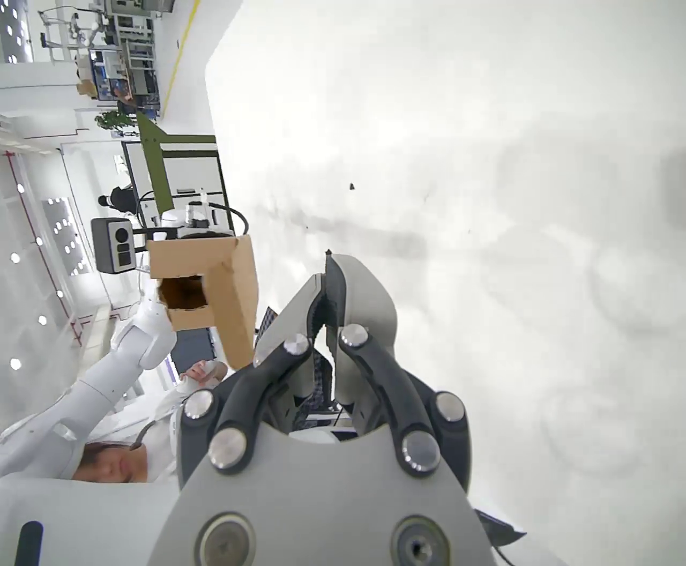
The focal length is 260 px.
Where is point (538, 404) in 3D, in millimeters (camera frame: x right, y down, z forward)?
(154, 103, 178)

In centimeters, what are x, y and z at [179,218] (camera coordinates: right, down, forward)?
(-26.5, -8.5, 42.6)

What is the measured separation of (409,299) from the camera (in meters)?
0.264

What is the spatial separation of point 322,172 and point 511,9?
0.773 feet

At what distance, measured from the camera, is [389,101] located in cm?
21.8

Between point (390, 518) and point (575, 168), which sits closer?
point (390, 518)

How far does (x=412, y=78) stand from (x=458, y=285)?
17.1 cm

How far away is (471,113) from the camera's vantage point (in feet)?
0.546

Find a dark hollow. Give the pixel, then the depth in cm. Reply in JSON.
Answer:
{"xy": [181, 292], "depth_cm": 25.1}

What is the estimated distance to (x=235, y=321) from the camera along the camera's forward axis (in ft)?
0.784

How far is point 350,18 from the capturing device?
0.223m

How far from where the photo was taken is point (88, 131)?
4.489 metres

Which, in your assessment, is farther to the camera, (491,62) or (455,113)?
(455,113)

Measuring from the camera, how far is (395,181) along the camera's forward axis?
0.238 metres

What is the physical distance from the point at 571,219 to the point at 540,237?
0.020 meters

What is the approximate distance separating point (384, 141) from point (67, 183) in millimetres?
7052

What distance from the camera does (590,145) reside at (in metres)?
0.121

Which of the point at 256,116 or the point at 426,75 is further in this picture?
the point at 256,116
